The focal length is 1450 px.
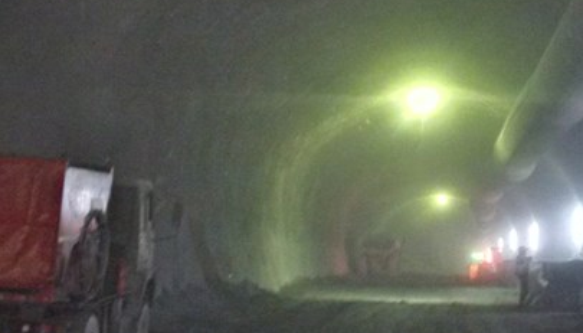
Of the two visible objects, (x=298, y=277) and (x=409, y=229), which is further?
(x=409, y=229)

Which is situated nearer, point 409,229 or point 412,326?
point 412,326

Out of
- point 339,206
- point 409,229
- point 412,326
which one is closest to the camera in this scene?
point 412,326

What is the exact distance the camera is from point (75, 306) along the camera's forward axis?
15.7 m

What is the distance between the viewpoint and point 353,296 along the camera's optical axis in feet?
139

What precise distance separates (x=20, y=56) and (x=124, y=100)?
421 cm

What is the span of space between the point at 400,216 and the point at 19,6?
52.7 meters

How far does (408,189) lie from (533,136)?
2725cm

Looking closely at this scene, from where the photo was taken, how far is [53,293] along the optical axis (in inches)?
605

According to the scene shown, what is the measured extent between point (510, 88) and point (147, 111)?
1242 centimetres

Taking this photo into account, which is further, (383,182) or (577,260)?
(383,182)

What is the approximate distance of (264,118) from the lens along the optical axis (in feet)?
111

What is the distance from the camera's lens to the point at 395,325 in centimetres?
2794

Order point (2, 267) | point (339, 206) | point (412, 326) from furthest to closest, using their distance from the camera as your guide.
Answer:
point (339, 206) > point (412, 326) > point (2, 267)

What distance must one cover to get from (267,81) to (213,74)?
3250 millimetres

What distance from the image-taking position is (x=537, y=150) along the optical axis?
123ft

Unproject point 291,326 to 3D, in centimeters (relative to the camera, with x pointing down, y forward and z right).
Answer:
(297, 2729, 1)

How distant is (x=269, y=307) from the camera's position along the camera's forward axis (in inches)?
1290

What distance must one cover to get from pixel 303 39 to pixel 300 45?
46 centimetres

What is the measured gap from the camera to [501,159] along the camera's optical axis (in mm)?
42680

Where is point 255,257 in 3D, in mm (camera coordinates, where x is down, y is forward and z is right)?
(2394, 38813, -940)

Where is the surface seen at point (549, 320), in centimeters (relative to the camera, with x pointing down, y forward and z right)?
(328, 3080, 548)

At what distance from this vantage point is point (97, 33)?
68.8ft
